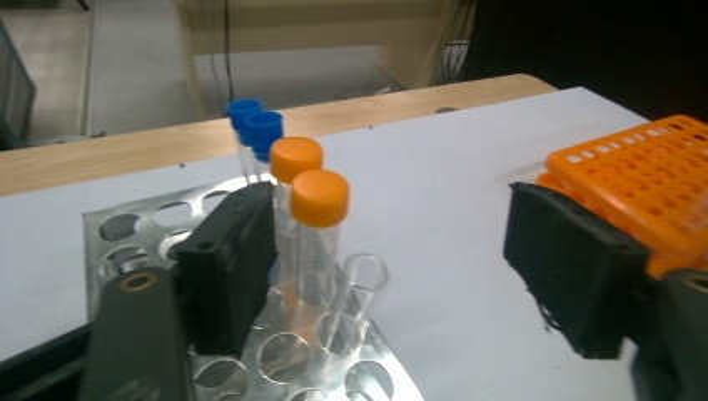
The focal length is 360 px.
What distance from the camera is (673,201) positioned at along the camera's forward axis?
284 millimetres

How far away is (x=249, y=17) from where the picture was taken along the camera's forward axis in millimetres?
1366

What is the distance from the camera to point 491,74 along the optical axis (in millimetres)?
1426

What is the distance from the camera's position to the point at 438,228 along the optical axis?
30.2 cm

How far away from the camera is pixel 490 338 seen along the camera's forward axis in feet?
0.761

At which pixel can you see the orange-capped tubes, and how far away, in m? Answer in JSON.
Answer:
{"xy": [313, 218], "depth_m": 0.123}

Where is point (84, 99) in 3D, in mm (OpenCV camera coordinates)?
(-1253, -471, 1674)

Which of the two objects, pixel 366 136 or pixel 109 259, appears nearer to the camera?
pixel 109 259

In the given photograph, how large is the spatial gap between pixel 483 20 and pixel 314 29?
0.670 metres

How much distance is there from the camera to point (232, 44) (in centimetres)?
140.1

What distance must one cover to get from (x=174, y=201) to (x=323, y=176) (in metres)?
0.101

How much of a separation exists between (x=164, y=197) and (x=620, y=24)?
133.0 centimetres

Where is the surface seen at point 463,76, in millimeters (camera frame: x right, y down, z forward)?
(459, -520, 1511)

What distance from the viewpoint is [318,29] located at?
1.520 meters

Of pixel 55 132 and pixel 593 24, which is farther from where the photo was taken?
pixel 55 132

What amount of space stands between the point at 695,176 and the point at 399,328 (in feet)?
0.986

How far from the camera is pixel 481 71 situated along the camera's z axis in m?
1.425

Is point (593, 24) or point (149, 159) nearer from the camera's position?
point (149, 159)
